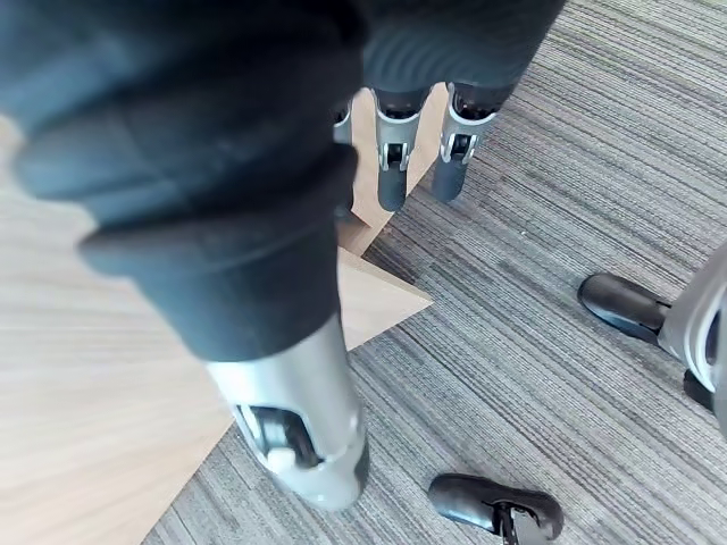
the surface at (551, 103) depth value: 0.57 metres
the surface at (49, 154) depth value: 0.04 metres
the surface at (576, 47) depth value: 0.57 metres
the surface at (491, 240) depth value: 0.58 metres
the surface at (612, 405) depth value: 0.49 metres
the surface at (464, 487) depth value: 0.53 metres
